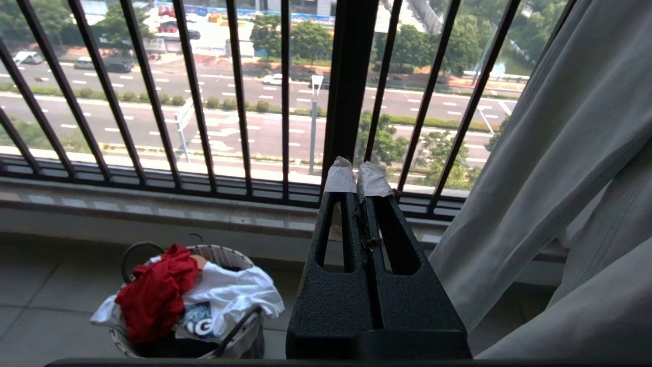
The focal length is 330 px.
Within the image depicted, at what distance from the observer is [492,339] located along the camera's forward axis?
3.680 feet
